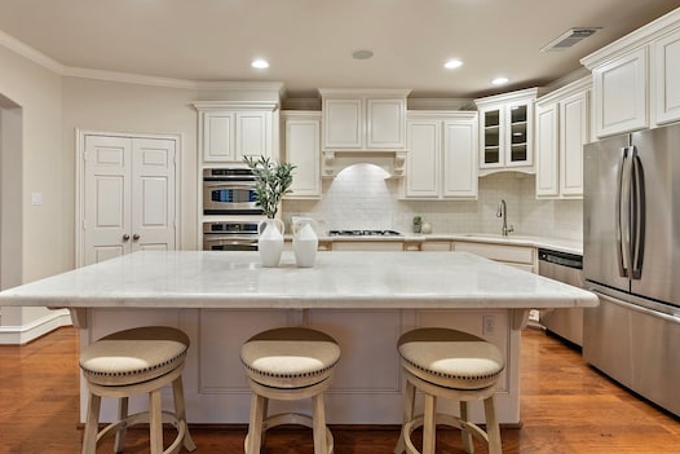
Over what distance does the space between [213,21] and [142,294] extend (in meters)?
2.29

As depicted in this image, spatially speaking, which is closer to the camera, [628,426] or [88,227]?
[628,426]

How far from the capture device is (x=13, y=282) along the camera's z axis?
3.25m

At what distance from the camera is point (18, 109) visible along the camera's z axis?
3.19m

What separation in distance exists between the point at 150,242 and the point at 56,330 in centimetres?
123

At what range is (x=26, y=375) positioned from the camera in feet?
8.68

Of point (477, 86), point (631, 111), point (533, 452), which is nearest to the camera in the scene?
point (533, 452)

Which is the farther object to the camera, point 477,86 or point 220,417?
point 477,86

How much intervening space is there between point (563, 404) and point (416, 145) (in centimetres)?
307

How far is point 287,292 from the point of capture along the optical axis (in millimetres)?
1528

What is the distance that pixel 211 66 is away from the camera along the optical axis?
3.65 metres

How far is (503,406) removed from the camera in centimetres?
224

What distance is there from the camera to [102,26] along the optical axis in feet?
9.09

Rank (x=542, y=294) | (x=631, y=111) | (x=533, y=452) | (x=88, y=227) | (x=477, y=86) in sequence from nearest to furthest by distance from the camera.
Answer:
(x=542, y=294)
(x=533, y=452)
(x=631, y=111)
(x=88, y=227)
(x=477, y=86)

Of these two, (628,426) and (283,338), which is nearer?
(283,338)

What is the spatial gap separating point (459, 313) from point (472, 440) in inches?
25.3

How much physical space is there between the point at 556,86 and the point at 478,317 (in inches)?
140

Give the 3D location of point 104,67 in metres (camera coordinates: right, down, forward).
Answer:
(-2.48, -1.67, 3.65)

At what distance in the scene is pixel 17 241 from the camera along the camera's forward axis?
3.24 metres

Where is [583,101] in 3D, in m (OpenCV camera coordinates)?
(2.27, -1.19, 3.63)

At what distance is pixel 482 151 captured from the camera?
188 inches

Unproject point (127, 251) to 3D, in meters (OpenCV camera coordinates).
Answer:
(-2.38, 0.27, 3.99)

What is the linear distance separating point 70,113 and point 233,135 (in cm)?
170
